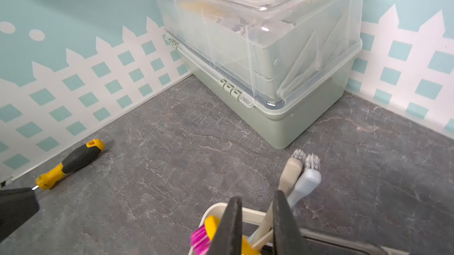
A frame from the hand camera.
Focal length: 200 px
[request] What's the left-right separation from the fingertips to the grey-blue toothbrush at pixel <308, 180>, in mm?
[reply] Approximately 33 mm to the right.
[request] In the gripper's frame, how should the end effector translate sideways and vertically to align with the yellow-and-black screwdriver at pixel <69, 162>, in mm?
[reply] It's 339 mm to the left and 168 mm down.
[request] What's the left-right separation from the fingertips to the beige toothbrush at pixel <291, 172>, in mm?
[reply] Approximately 23 mm to the right.
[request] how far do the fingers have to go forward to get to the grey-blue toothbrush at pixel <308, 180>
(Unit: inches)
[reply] Something like 1.0 in.
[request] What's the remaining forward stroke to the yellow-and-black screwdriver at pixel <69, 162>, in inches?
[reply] I'd say 8.2 in.
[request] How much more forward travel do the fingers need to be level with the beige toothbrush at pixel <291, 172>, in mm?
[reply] 29 mm from the fingertips.
